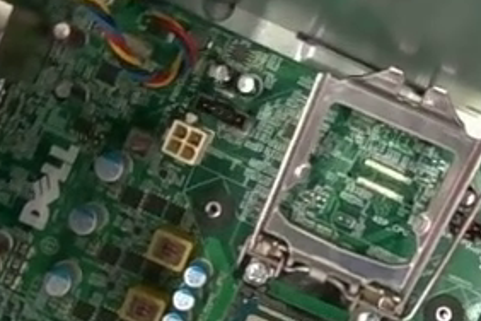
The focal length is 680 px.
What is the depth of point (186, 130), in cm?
19.3
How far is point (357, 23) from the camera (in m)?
0.152
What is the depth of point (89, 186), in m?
0.199
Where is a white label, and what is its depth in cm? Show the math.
Position in the image: (60, 157)
Endpoints: (29, 226), (65, 148)
Span in the image = sqrt((65 - 29)^2 + (226 - 148)^2) = 86 px
Real span: about 2.5 cm
Depth = focal length * real span / span in the image = 680 * 2.5 / 86 = 19.8 cm
